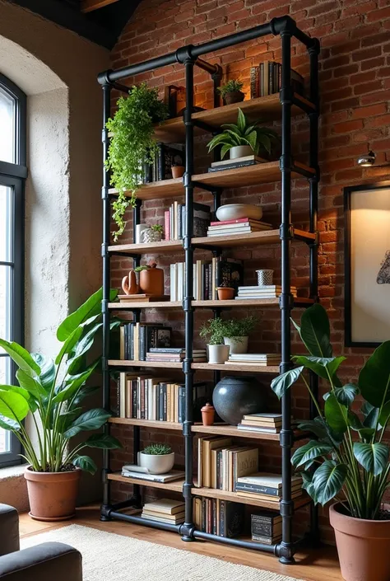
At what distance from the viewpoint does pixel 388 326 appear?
3.85 meters

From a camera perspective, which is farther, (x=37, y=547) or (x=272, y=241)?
(x=272, y=241)

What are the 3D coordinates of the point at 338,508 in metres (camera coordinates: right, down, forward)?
(0.75, 1.14, 3.59)

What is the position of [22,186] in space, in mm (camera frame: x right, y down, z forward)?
(-1284, -772, 5121)

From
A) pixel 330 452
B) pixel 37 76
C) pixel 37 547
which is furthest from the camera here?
pixel 37 76

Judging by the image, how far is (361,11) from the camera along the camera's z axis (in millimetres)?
4016

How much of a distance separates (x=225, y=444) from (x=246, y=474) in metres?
0.27

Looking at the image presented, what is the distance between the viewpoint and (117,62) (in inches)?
205

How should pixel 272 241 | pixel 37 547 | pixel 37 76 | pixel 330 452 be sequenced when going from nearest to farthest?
pixel 37 547, pixel 330 452, pixel 272 241, pixel 37 76

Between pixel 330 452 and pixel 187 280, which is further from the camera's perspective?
pixel 187 280

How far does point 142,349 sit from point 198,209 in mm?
975

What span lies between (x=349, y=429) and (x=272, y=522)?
0.81 meters

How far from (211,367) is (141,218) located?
1438mm

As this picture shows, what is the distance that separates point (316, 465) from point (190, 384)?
2.85ft

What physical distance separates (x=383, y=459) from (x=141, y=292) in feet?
6.64

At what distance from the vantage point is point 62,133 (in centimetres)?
497

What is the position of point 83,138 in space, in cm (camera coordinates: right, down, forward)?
(-82, -111, 506)

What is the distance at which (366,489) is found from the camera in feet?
11.3

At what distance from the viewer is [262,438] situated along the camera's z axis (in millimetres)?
3803

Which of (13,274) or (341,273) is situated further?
(13,274)

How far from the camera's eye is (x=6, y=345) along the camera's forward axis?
430cm

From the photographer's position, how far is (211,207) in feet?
15.2

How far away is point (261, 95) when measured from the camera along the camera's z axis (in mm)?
4082
